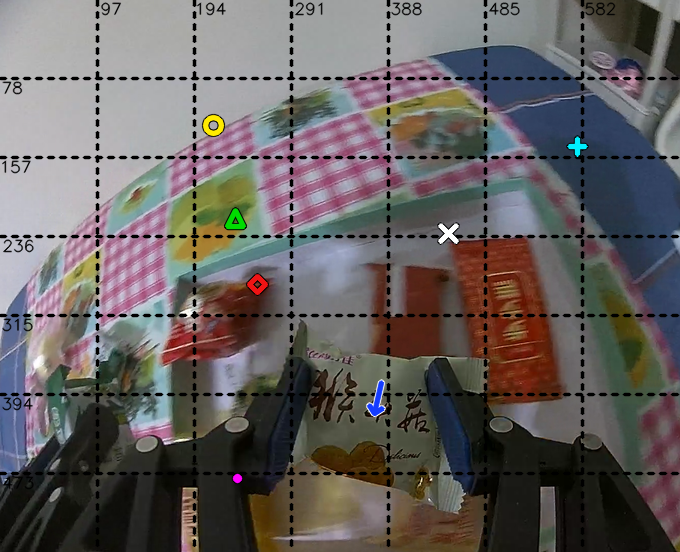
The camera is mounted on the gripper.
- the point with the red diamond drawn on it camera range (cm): 23.2
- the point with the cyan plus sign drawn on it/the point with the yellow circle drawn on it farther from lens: point with the yellow circle drawn on it
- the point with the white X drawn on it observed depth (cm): 22.3
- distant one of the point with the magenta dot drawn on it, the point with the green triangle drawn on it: point with the green triangle drawn on it
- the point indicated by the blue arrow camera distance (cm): 10.6
